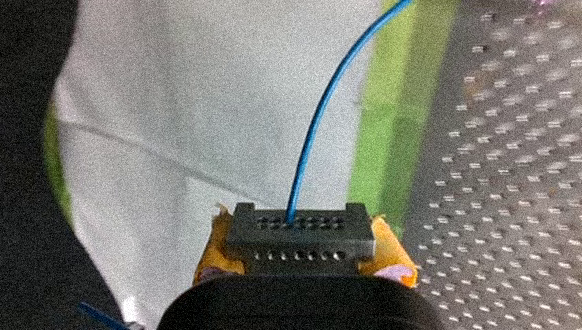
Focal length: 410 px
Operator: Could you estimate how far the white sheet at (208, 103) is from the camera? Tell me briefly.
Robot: Somewhere near 15.8 inches.
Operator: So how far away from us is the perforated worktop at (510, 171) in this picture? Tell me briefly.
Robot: I'd say 11.8 inches.
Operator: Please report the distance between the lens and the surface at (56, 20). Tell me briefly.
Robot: Roughly 15.9 inches from the viewpoint.
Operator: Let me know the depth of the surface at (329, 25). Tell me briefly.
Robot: Estimated at 12.6 inches.
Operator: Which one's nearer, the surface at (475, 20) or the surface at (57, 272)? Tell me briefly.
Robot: The surface at (475, 20) is closest.
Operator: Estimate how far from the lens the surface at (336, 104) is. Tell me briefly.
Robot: About 13.3 inches.
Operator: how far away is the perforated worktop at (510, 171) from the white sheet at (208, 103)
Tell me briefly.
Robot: It's about 10.5 inches.
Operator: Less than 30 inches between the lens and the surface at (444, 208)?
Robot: yes
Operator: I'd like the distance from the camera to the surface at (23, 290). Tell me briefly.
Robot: About 19.7 inches from the camera.
